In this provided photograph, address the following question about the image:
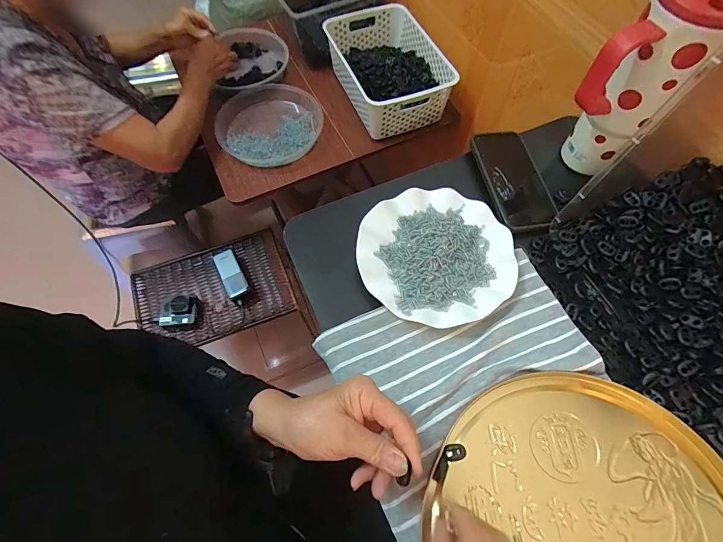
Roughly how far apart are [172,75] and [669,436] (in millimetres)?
1899

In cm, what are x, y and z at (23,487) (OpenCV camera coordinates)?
(-31.1, 19.9, 33.5)

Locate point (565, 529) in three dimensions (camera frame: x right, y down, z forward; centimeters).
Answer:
(18.4, 23.4, 32.8)

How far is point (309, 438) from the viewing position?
11.42 inches

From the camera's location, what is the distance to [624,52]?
1.166 feet

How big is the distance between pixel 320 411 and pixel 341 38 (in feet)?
2.990

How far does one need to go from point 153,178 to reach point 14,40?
1.177 ft

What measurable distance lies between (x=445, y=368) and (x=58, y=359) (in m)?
0.378

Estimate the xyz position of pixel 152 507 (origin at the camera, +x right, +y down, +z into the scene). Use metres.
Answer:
(-0.215, 0.244, 0.374)

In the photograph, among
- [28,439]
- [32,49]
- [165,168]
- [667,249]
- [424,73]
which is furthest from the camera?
[424,73]

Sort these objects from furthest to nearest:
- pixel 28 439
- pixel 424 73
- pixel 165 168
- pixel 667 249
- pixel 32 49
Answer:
pixel 424 73 → pixel 165 168 → pixel 32 49 → pixel 667 249 → pixel 28 439

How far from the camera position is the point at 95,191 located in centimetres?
85.2

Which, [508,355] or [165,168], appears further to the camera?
[165,168]

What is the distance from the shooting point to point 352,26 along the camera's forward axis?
0.880m

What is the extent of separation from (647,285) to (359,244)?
33.1 cm

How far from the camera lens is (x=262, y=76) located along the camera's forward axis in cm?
92.8

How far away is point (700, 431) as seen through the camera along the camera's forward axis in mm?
359

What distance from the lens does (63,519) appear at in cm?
34.6

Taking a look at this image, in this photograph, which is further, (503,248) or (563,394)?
(503,248)

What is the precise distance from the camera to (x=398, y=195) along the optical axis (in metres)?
0.472

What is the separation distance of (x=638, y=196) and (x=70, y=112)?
88.2cm

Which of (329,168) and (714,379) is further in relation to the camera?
(329,168)

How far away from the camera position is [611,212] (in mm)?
429
